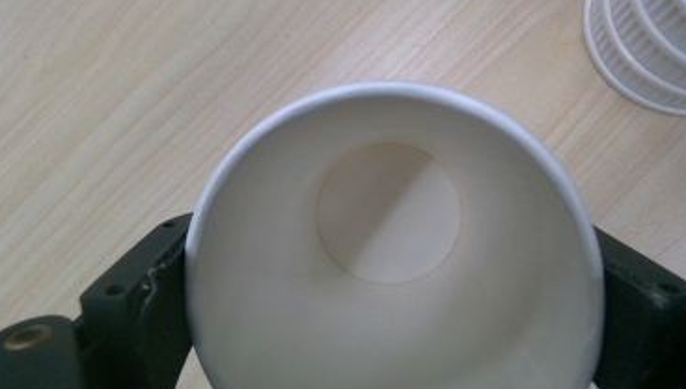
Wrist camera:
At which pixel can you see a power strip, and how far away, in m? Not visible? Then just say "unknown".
unknown

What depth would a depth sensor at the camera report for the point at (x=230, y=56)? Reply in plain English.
The depth is 0.19 m.

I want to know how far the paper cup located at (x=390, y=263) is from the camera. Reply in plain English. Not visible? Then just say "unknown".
It's about 0.13 m away.

